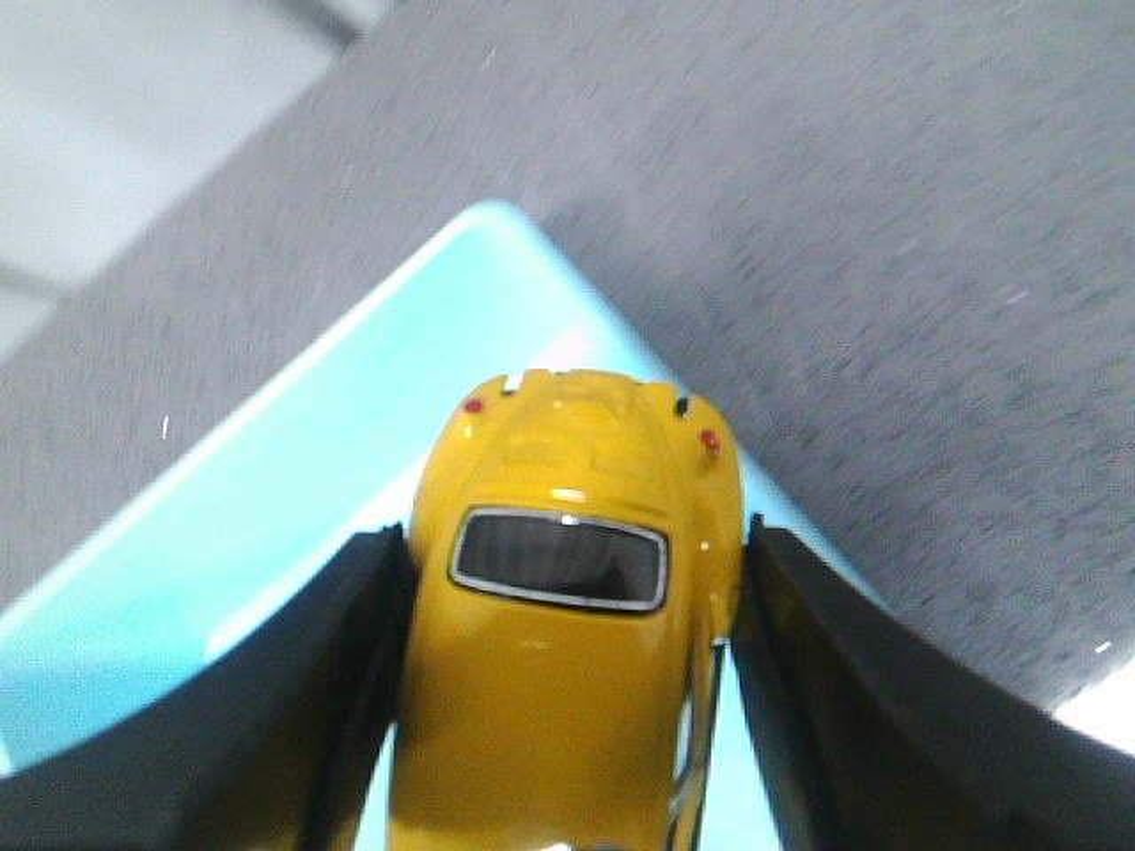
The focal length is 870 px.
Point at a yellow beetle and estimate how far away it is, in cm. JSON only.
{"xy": [577, 522], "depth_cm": 10.4}
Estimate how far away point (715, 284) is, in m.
0.341
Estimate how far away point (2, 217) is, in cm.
39.3
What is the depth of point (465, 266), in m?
0.266
